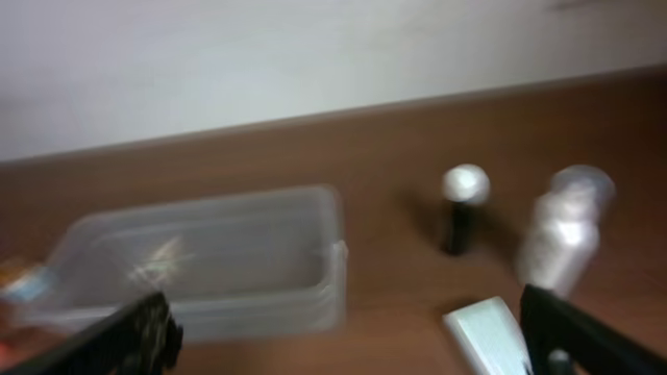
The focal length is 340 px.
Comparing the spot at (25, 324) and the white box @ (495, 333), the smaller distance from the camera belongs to the white box @ (495, 333).
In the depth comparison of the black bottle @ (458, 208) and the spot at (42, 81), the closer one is the black bottle @ (458, 208).
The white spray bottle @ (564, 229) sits 11.5 in from the camera.
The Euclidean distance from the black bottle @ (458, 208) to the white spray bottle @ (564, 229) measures 3.6 in.
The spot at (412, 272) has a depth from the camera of 15.3 in.
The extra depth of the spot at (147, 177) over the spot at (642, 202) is 6.9 in.
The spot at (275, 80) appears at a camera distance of 23.4 in.
